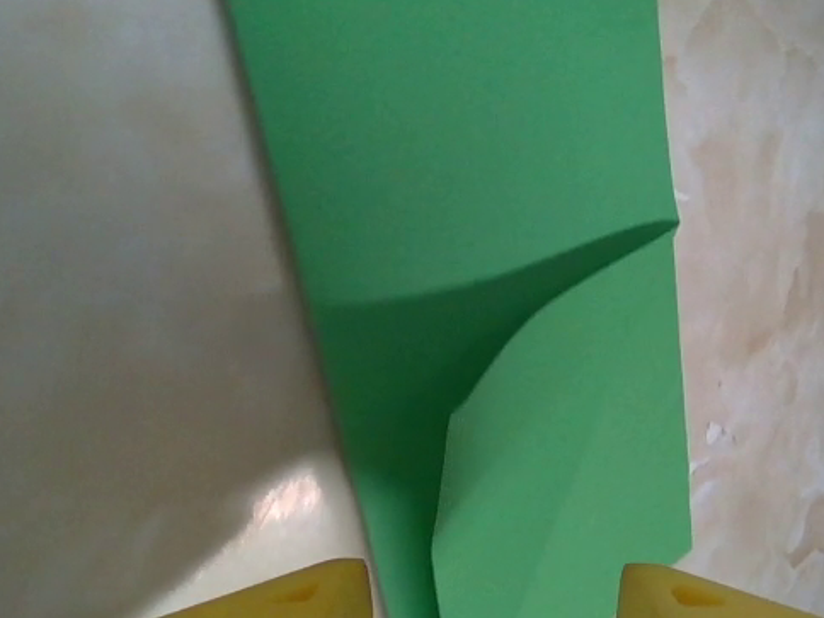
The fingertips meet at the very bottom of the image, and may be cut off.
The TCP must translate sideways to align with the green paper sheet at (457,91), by 0.007 m left.
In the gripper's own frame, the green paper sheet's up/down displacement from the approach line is 0.062 m up.
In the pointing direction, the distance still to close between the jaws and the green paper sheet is 0.055 m.
